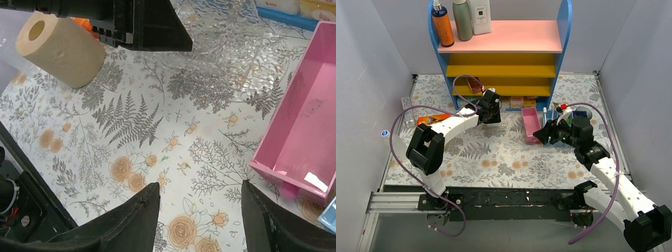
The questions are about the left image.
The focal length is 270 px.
the paper roll located at (60, 45)_width: 9.9 centimeters
